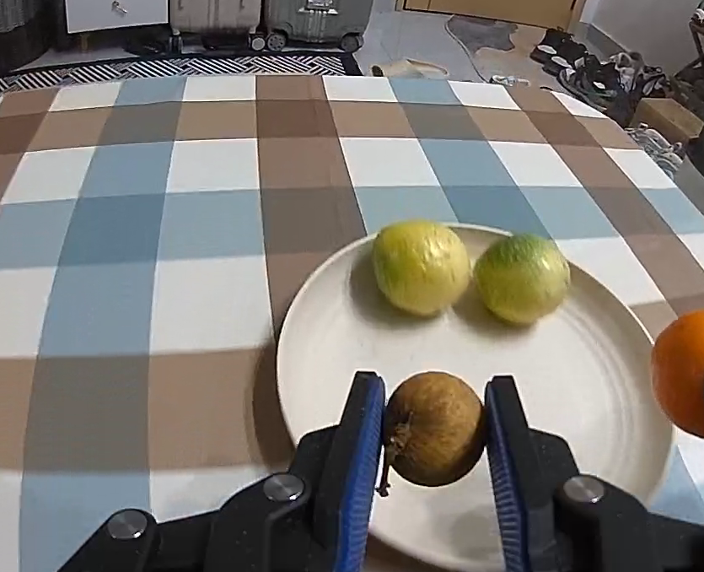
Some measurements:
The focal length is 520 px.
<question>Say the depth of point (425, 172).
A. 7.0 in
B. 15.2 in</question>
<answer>B</answer>
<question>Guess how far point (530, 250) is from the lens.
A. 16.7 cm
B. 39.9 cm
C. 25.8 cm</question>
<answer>C</answer>
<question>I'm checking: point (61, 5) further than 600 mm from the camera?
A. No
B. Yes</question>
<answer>B</answer>
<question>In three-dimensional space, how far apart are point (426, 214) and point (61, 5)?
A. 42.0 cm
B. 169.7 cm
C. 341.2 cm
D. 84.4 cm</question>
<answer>B</answer>
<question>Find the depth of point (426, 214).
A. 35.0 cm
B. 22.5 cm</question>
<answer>A</answer>
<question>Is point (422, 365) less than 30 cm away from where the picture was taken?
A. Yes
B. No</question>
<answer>A</answer>
